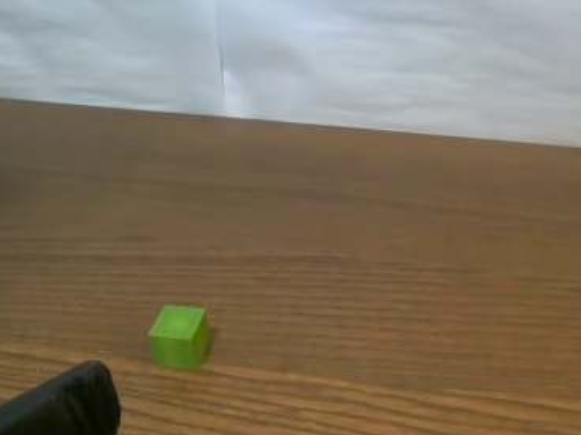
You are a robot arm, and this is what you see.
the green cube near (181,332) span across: 1.3 inches
